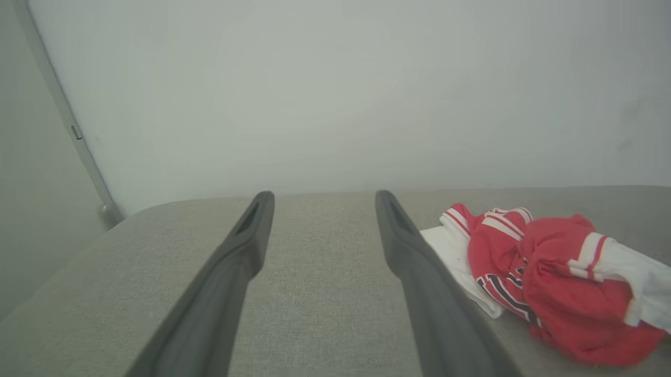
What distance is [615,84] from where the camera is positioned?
0.558 metres

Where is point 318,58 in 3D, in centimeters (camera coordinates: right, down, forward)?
(-3.1, -26.2, 55.2)

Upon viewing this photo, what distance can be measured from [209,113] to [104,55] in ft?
0.844

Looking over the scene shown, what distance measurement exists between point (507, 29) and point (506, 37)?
0.049 ft

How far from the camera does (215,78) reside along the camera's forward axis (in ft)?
1.878

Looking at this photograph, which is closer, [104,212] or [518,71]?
[518,71]

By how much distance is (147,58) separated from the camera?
0.555 m

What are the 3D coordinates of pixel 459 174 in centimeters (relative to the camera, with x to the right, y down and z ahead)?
(32.9, -1.4, 66.4)

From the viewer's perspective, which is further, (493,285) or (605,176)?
(605,176)

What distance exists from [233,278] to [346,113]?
56.4 cm

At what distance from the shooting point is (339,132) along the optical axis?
24.43 inches

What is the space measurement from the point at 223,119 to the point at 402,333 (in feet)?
1.900

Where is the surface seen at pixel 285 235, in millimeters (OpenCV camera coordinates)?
(-65, 78, 357)

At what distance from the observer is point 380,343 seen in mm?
217

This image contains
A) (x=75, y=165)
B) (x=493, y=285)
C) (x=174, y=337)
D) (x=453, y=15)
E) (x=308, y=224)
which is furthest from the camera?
(x=75, y=165)

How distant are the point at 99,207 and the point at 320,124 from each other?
0.648 meters

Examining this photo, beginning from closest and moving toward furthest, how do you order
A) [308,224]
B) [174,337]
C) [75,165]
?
[174,337], [308,224], [75,165]

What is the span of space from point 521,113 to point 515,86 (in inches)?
2.81

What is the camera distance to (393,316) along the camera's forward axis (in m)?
0.238

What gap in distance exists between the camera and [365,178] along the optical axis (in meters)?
0.672

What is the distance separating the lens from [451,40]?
1.746 feet

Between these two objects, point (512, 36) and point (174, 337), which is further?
point (512, 36)

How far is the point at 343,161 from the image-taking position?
653 mm
